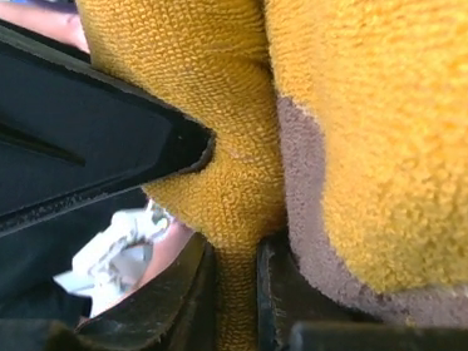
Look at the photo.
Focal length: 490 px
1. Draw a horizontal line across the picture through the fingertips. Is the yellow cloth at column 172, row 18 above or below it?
Above.
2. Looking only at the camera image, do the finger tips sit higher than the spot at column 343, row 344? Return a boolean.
True.
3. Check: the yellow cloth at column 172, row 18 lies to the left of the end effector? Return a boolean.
True
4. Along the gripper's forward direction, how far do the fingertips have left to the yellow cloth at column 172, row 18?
2 cm.
